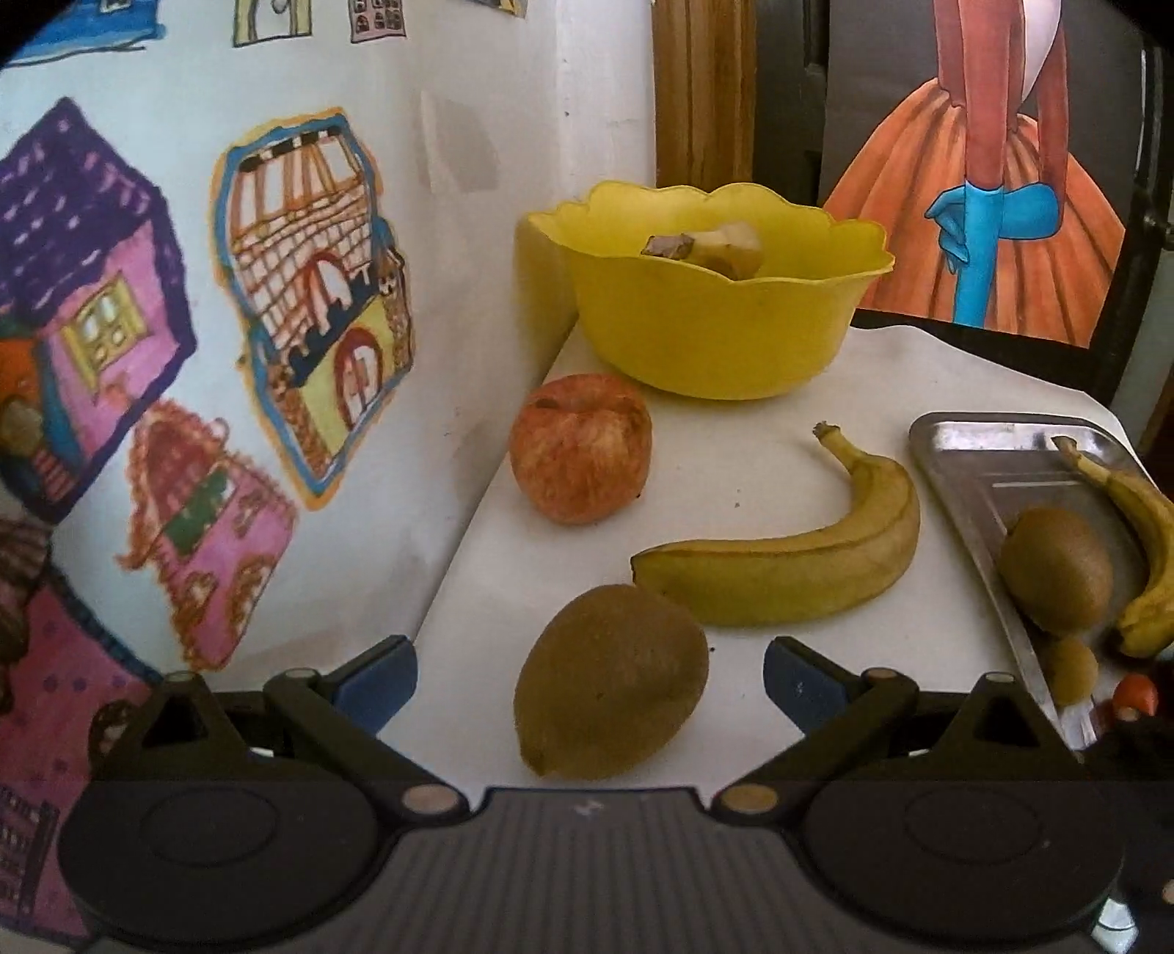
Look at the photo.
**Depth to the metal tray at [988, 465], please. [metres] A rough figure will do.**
0.26

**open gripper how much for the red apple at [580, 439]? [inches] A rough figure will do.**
2

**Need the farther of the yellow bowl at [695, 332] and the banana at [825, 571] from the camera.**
yellow bowl

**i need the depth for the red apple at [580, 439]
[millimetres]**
208

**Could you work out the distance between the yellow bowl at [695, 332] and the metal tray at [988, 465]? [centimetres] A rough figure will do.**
20

